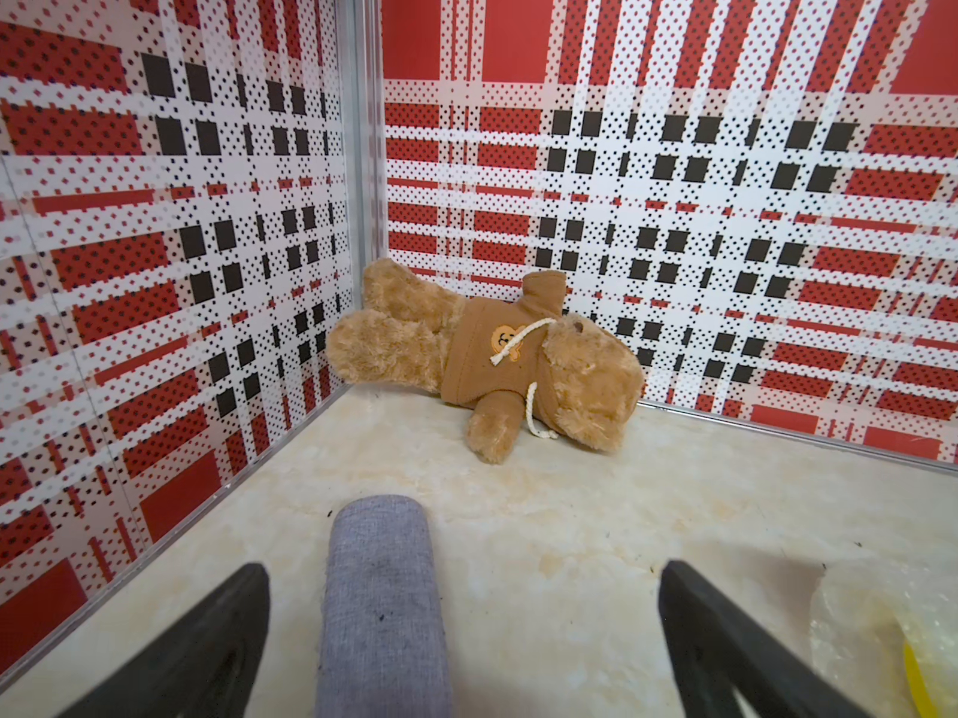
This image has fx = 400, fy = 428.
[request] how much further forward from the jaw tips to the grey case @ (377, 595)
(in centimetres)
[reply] Roughly 7.6cm.
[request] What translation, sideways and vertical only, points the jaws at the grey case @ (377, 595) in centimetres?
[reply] You'd go 4.5cm left and 11.7cm down.
